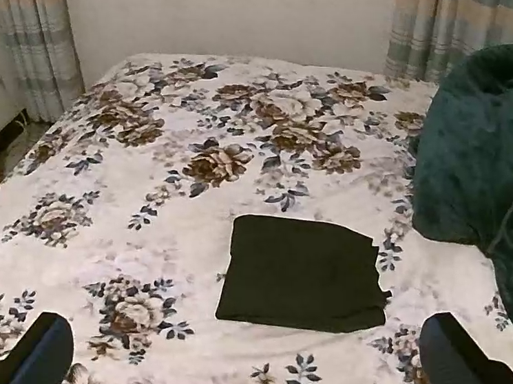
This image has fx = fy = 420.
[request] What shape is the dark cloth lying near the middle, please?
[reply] It is roughly rectangular, with slightly uneven edges.
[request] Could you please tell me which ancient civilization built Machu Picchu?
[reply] Machu Picchu was built by the Inca civilization.
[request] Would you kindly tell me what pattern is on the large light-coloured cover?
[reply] It has a floral pattern with brownish flowers and grey-blue leaves.
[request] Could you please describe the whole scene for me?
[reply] A dark piece of fabric lies folded on a light, flowery cover that looks like a bedspread, with a bulky teal fabric item on the right. Curtains hang by a pale wall in the background. Two black gripper tips show at the bottom corners.
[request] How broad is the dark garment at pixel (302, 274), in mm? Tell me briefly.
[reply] The width of the dark garment at pixel (302, 274) is 321 mm.
